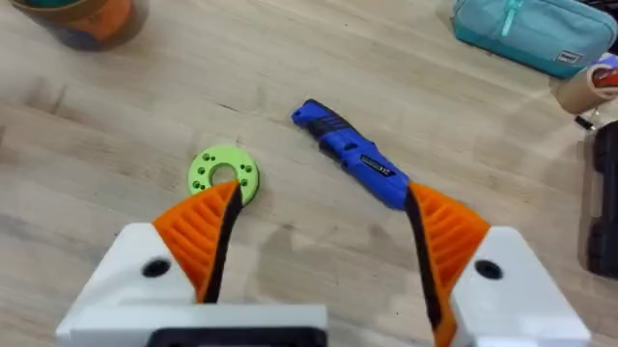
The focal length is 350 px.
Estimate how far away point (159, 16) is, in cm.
52.1
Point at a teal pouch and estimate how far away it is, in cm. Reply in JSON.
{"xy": [531, 28], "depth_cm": 51.8}
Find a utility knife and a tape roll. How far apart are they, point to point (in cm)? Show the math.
Utility knife: at (352, 153), depth ≈ 45.0 cm
Tape roll: at (589, 87), depth ≈ 51.3 cm
Difference across the image ≈ 36.6 cm
Depth difference = 51.3 − 45.0 = 6.3 cm
Distance = √(difference across the image² + depth difference²) = √(36.6² + 6.3²) = 37.1 cm
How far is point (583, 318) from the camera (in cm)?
48.9
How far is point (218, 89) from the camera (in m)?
0.505
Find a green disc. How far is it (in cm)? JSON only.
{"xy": [222, 173], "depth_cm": 47.3}
